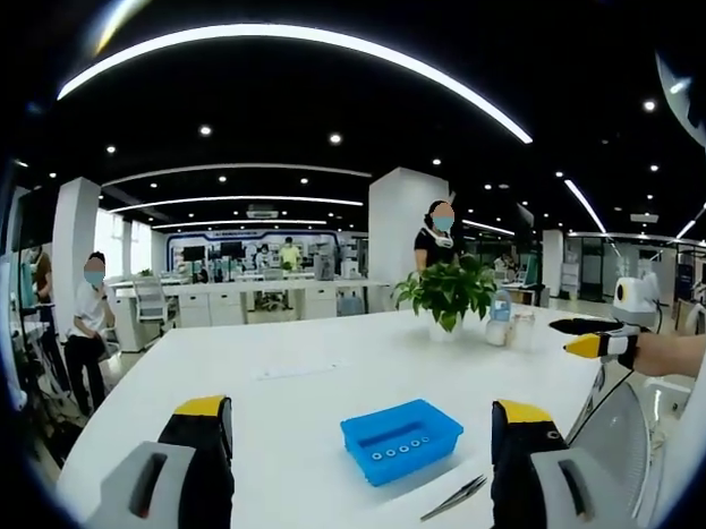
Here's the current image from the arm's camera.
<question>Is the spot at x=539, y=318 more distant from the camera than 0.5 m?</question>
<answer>yes</answer>
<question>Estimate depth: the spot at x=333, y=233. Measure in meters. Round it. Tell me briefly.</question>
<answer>The camera sees the spot at x=333, y=233 at a depth of 5.5 m.</answer>
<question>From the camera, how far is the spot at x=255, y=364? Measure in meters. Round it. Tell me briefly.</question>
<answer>Seen from the camera, the spot at x=255, y=364 lies at a depth of 0.6 m.</answer>
